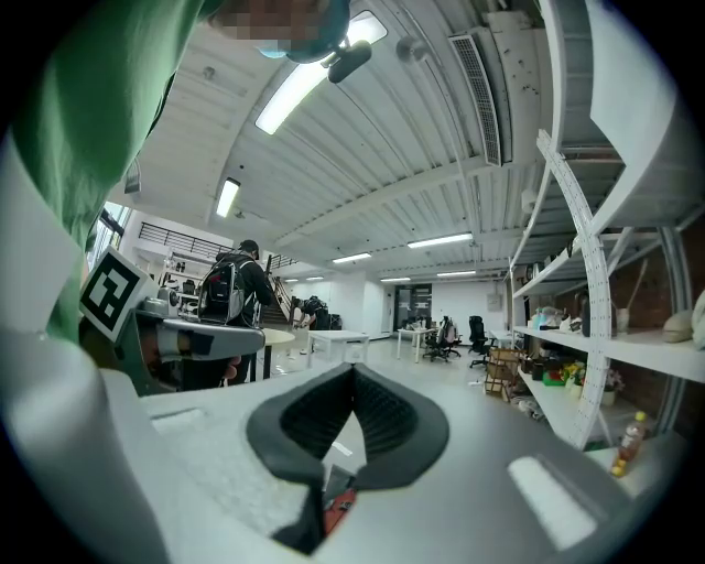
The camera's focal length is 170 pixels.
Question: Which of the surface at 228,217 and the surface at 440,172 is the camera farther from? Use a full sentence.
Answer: Between the surface at 440,172 and the surface at 228,217, the one that lies farther from the camera is the surface at 228,217.

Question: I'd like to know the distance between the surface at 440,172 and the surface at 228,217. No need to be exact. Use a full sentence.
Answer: The direct distance between the surface at 440,172 and the surface at 228,217 works out to 4.1 m.

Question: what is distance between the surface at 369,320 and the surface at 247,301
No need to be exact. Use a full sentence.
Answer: From the surface at 369,320 to the surface at 247,301 it is 4.7 m.

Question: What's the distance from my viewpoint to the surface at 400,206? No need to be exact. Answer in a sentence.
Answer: The distance between the camera and the surface at 400,206 comes out to 2.6 m.

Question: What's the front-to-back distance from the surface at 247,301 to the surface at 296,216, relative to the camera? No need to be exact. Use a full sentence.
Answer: Along the optical axis, the surface at 296,216 is offset behind the surface at 247,301 by 1.9 m.

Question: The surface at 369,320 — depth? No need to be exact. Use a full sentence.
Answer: Measured from the camera, the surface at 369,320 is 5.5 m away.

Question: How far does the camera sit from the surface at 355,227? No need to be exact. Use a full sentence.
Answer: The camera sees the surface at 355,227 at a depth of 3.4 m.

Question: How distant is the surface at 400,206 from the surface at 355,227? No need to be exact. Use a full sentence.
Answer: The distance of the surface at 355,227 from the surface at 400,206 is about 1.1 m.

